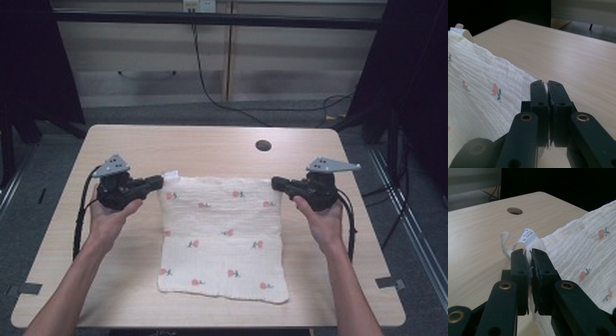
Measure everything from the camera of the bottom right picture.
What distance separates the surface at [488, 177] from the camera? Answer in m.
1.685 metres
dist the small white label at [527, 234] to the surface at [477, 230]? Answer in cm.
26.2 centimetres
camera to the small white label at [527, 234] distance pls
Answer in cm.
12.0 centimetres
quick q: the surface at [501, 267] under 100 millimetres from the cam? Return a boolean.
False
